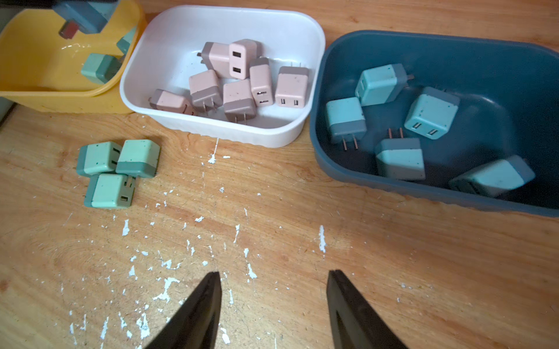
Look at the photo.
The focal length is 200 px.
How far is the light blue plug near (381, 84) laterally from where the fingertips are (centimeters)? Digits only. Use signs: + is right.
12.4
If I want the fingers aimed exactly at the white box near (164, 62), how do I shift them without going forward (centimeters)? Digits only. Use signs: + is right and up.
[-17.0, 9.2]
Euclidean distance, fingertips → the mint green plug near (102, 66) (centimeters)? Digits only.
40.5
Determine the axial distance between the fingertips and the light blue plug near (381, 84). In centimeters, please. Digits only.
18.4
In the wrist camera's image, what's the vertical gap between the light blue plug near (381, 84) and the gripper's pointing direction (centimeters)? Digits only. Use signs: + is up.
7.0
From the fingertips, how far forward (along the gripper axis) is the white box (centimeters)? Digits only.
27.4
